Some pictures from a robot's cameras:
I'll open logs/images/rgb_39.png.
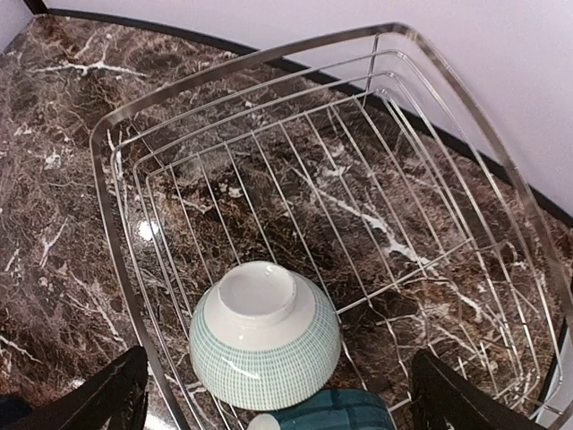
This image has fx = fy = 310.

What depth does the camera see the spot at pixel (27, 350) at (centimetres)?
26.1
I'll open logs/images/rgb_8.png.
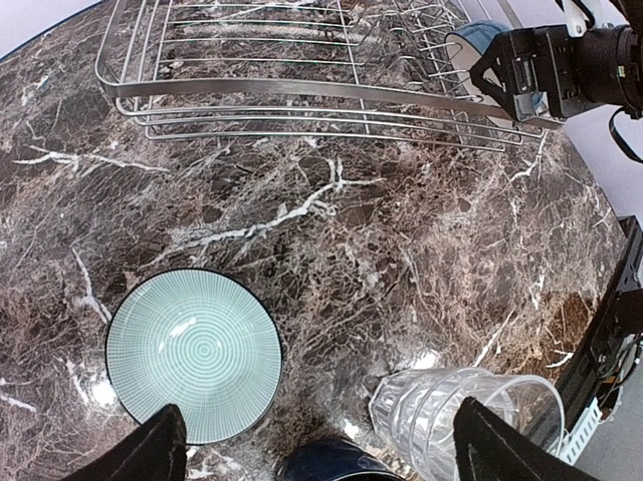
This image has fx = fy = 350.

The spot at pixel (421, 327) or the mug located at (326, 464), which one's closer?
mug located at (326, 464)
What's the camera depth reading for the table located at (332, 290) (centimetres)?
28.1
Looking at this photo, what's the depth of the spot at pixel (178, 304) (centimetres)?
20.3
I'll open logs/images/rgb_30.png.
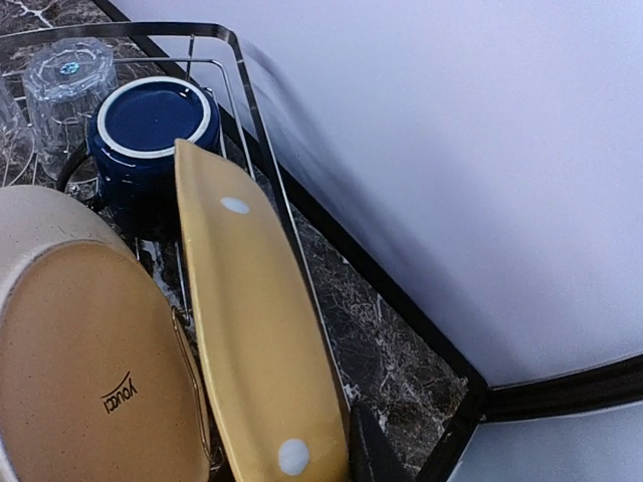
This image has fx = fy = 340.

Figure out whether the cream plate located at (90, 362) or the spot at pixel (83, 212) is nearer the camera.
cream plate located at (90, 362)
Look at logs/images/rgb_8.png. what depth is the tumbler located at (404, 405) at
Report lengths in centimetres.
20.6
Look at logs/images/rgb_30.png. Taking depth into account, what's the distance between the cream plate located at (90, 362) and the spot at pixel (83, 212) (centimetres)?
7.5
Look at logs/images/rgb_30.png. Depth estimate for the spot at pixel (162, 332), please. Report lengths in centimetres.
16.1
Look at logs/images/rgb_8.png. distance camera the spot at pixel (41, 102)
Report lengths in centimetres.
26.0
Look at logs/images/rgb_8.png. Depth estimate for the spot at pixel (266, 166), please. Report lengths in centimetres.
29.6
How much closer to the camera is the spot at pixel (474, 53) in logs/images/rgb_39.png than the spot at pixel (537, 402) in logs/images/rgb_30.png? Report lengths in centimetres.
4.9
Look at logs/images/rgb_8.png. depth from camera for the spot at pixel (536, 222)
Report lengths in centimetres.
35.6
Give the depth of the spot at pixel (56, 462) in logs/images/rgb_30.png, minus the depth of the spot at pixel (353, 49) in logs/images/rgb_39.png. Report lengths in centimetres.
-23.9
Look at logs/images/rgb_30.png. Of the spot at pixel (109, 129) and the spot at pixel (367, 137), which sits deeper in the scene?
spot at pixel (367, 137)
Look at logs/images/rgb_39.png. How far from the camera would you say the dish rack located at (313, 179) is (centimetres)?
31.4
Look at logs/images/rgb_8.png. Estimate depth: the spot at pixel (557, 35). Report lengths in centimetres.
16.3
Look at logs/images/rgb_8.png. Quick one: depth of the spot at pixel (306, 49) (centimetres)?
34.1
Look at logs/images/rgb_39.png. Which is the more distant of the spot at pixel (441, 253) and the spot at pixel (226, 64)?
spot at pixel (441, 253)
